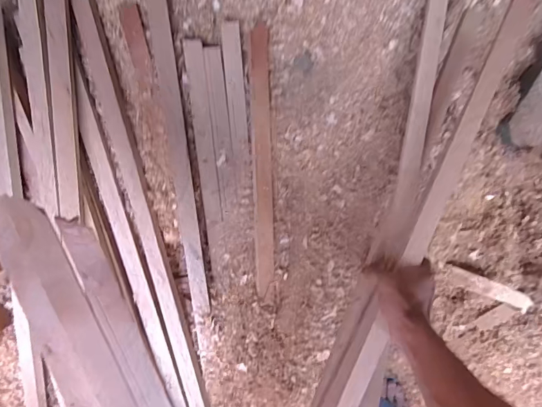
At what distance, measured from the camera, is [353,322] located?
1.759 feet

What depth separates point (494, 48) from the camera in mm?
513

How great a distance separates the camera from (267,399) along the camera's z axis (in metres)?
0.642

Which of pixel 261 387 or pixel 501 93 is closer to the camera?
pixel 261 387

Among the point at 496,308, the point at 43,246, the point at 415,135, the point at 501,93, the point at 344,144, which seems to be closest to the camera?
the point at 43,246

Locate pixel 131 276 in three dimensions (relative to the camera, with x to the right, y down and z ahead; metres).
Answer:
(-0.205, 0.107, 0.577)

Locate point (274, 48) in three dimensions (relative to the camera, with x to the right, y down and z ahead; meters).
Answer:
(0.004, -0.219, 0.559)

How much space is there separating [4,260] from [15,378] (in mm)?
393

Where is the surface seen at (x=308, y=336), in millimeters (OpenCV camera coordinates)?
(60, 212, 628)

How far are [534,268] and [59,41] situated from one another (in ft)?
2.785

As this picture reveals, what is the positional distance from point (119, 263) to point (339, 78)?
0.418m

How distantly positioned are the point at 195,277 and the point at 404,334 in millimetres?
294

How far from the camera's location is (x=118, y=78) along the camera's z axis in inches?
21.90

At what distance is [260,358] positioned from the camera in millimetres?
616

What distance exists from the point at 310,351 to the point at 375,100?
16.06 inches

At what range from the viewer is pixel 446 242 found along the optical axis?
0.633m

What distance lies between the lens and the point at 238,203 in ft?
1.923

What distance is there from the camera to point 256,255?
600 millimetres

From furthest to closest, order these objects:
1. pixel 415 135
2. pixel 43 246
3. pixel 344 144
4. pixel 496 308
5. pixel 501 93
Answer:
1. pixel 501 93
2. pixel 496 308
3. pixel 344 144
4. pixel 415 135
5. pixel 43 246

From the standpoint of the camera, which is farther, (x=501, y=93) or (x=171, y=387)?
(x=501, y=93)

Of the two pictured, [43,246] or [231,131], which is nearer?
[43,246]

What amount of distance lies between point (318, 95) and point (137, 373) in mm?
425

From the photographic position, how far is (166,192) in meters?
0.565
